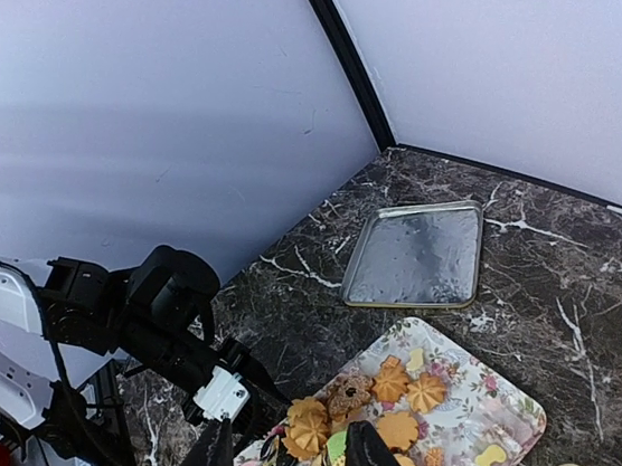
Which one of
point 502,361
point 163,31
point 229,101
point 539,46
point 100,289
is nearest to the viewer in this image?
point 100,289

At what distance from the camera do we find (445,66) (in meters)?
0.547

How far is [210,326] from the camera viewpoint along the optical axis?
37.4cm

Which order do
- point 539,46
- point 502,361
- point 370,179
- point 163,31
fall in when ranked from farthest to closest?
point 370,179, point 163,31, point 539,46, point 502,361

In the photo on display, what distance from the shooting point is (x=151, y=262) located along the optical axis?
331 millimetres

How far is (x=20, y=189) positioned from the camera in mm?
476

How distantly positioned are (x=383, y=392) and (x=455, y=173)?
0.394 m

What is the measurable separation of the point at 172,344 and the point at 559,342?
0.397 meters

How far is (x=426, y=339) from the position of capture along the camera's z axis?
40.1 cm

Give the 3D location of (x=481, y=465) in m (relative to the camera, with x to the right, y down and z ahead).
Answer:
(0.155, 0.205, 0.275)

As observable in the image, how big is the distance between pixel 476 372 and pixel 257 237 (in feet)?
1.604

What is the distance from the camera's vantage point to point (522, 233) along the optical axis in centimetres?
45.9

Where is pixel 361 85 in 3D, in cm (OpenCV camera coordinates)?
(10.4, -29.5, 72.6)

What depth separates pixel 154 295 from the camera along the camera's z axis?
0.328 m

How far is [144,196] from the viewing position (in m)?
0.595

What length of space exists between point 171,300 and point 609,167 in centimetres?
55.9

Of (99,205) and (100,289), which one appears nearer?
(100,289)

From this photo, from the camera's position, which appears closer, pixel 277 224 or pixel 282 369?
pixel 282 369

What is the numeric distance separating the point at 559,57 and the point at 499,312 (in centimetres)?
32.1

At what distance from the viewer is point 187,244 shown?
2.171 feet

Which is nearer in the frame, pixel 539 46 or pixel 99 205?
pixel 539 46

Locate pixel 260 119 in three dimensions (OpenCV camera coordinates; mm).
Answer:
(-90, -205, 663)

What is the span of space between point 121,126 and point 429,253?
0.501 metres
